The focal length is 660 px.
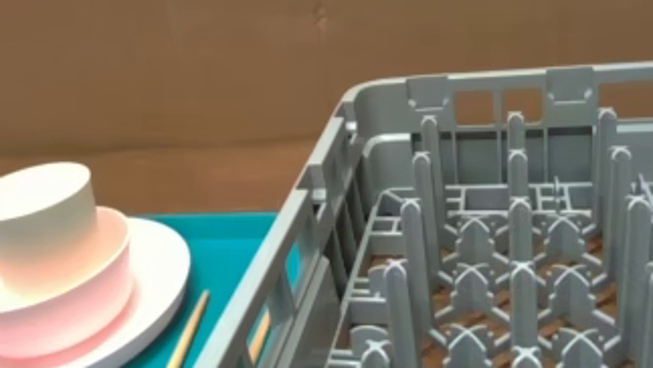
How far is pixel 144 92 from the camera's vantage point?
66.8 cm

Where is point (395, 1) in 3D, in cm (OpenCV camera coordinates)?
(5.9, -15.9, 56.6)

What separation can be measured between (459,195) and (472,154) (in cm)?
3.0

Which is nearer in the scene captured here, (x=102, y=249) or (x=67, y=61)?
(x=102, y=249)

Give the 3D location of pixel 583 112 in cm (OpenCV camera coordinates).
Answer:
(16.9, -4.7, 43.2)

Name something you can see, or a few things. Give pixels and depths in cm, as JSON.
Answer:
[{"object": "pink bowl", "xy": [45, 314], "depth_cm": 37.2}]

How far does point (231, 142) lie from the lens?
2.214ft

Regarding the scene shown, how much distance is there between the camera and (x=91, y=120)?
70.0 centimetres

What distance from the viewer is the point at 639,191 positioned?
1.457ft

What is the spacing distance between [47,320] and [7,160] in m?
0.425

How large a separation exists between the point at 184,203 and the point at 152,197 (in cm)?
4.1

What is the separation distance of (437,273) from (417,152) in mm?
82

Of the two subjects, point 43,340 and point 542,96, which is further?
point 542,96

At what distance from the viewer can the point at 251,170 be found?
615 mm

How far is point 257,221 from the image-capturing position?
49.6 centimetres

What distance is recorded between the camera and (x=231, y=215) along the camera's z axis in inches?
19.80

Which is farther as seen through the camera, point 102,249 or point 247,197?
point 247,197

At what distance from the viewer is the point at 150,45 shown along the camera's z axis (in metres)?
0.639
